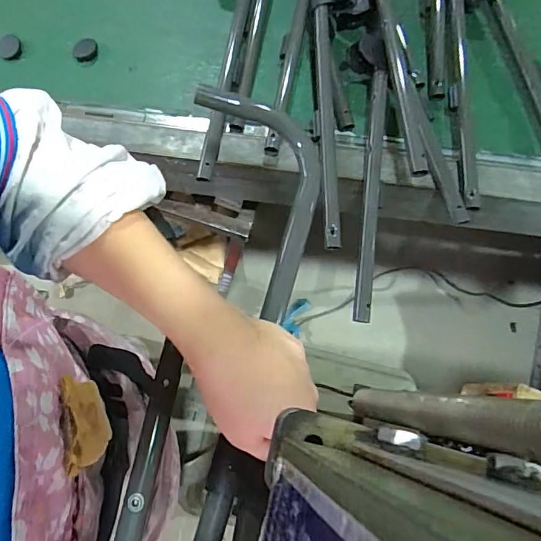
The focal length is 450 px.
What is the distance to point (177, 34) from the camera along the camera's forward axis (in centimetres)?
61.6

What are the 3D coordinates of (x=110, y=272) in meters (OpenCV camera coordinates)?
(-0.106, 0.001, 0.282)

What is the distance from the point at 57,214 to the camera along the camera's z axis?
26.7 cm

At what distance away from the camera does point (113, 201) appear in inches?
10.90

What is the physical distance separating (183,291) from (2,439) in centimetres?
13.4

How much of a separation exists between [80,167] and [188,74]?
0.378m

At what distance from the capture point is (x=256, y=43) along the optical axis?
0.635 m

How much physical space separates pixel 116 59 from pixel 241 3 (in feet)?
0.660

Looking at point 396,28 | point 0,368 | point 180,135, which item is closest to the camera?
point 0,368

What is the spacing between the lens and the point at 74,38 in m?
0.578

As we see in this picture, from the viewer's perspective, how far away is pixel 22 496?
0.573 ft

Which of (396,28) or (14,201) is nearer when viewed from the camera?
(14,201)

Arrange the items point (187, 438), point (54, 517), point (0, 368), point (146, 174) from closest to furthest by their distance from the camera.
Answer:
point (0, 368) → point (54, 517) → point (146, 174) → point (187, 438)

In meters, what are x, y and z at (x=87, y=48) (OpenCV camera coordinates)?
(-0.253, -0.306, 0.574)

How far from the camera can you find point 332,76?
62.8cm

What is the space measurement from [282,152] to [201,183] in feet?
0.415

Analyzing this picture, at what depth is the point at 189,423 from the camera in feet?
4.107

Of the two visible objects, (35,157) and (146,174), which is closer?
(35,157)

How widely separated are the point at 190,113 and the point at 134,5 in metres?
0.196

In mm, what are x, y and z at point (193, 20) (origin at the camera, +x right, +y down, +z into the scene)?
(-113, -362, 624)

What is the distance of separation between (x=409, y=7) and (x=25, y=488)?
0.799m

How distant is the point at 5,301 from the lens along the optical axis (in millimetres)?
192
